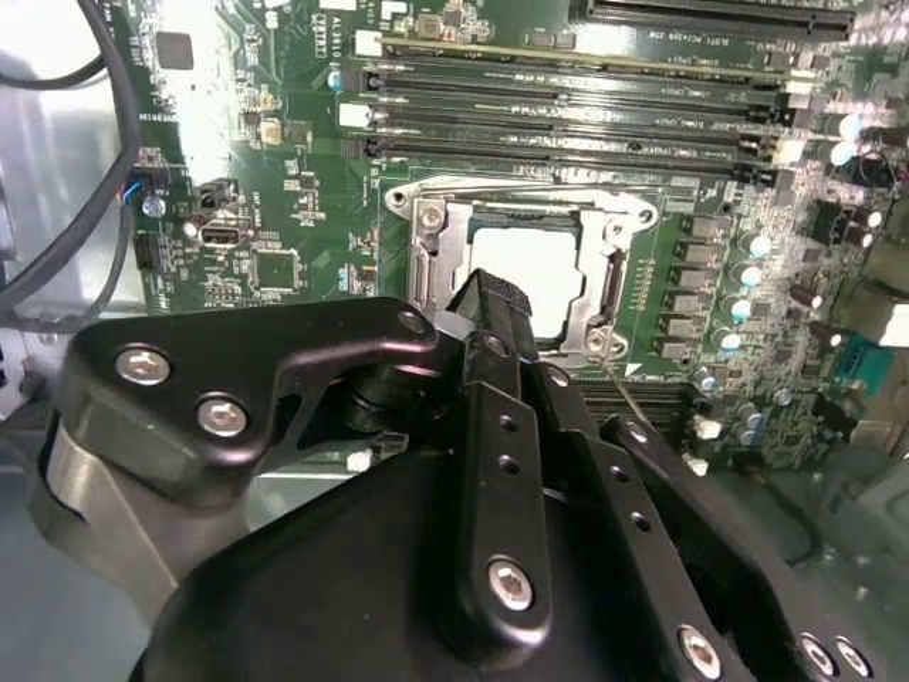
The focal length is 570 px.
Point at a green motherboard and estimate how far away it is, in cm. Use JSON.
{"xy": [740, 120], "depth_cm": 20.0}
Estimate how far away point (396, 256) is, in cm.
21.8
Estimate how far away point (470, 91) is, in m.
0.192
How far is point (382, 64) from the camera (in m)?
0.182
